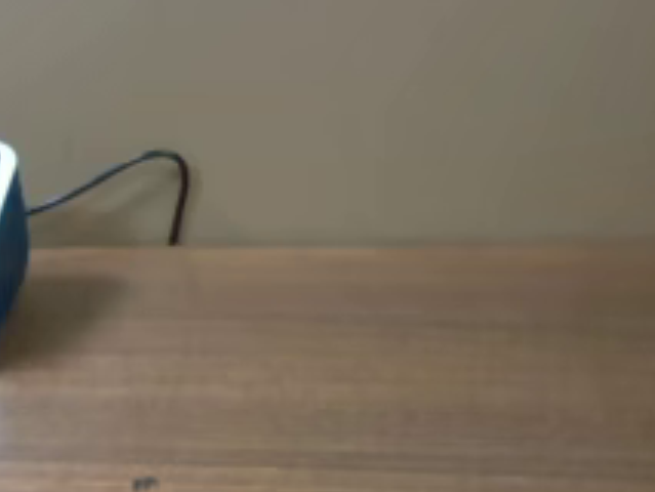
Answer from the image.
A string stretched from pixel (265, 38) to pixel (84, 352) would measure 21 cm.
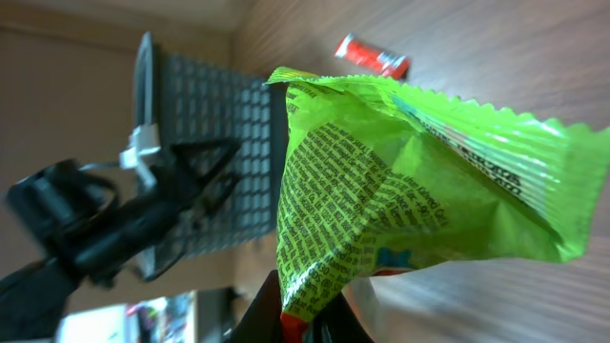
A string stretched from pixel (226, 159) to pixel (70, 117) would measure 62 cm.
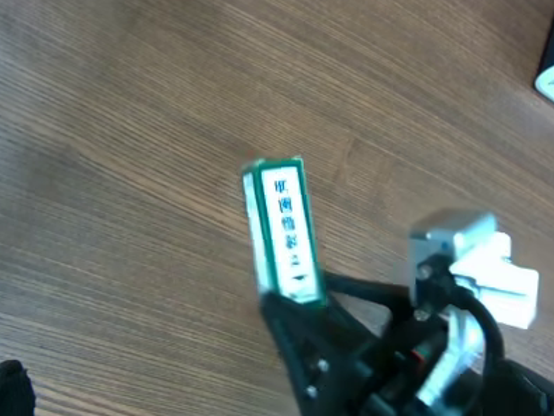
A string stretched from pixel (451, 297) to pixel (252, 158) would measure 16 cm.
